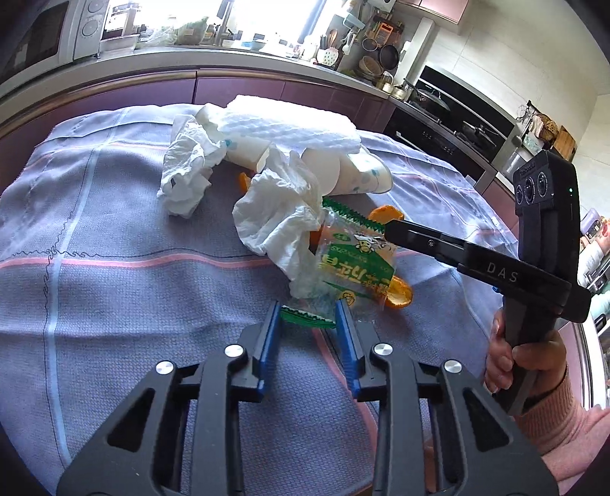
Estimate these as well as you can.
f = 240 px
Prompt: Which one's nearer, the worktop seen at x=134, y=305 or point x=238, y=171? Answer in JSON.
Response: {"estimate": "worktop seen at x=134, y=305"}

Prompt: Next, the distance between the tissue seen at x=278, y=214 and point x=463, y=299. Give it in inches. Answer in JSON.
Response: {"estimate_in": 7.8}

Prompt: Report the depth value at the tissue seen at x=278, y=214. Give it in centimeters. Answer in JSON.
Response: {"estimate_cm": 14.3}

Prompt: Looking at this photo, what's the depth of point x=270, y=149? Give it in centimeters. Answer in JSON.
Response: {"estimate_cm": 16.9}

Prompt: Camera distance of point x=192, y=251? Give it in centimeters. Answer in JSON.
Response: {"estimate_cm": 13.3}

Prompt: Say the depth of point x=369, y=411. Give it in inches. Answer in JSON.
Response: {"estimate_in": 3.9}

